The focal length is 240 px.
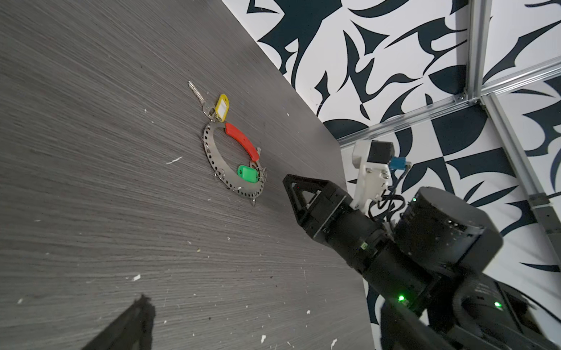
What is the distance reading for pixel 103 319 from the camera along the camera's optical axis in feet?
0.568

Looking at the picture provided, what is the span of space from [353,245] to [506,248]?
0.633m

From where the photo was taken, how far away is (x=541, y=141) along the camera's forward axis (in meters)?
0.693

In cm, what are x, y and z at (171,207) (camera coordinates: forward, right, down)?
(24.6, -11.5, 3.1)

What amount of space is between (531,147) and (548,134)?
0.151ft

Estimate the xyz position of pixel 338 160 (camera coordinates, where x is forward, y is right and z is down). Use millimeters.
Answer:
(865, 199, -48)

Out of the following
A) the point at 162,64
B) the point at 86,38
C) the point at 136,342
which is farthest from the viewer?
the point at 162,64

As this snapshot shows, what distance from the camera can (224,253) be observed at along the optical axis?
0.293 metres

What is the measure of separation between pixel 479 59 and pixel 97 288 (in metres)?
0.866

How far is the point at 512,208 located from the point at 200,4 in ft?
2.832

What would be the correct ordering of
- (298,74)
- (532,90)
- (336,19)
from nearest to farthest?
(336,19), (298,74), (532,90)

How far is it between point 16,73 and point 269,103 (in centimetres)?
39.2

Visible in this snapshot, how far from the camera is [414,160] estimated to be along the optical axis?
84.2 cm

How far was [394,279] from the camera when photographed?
25.5cm

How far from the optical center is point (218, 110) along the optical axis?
347 mm

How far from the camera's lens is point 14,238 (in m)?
0.142

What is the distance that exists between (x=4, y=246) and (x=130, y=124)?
0.421ft

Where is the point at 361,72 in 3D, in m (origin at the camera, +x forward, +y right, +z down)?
(0.694, 0.221, -0.266)

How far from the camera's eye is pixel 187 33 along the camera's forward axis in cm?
33.6

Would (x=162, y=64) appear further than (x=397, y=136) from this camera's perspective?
No

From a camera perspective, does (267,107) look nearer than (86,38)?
No

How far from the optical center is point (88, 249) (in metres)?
0.175

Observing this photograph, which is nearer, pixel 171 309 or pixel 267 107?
pixel 171 309
